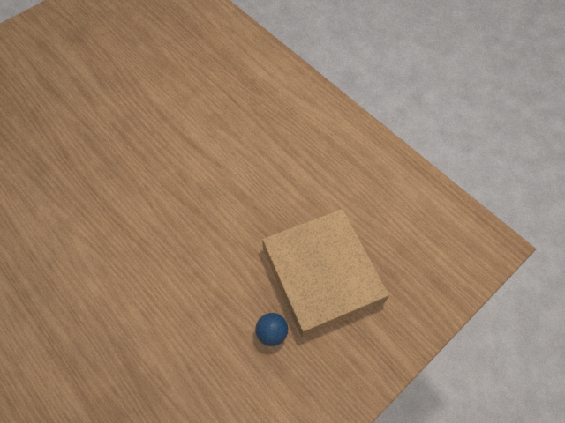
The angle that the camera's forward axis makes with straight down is 27 degrees.
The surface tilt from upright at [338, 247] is 90 degrees.
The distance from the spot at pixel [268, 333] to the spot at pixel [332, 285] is 10.4 cm.
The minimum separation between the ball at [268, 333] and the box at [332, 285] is 1.3 cm.
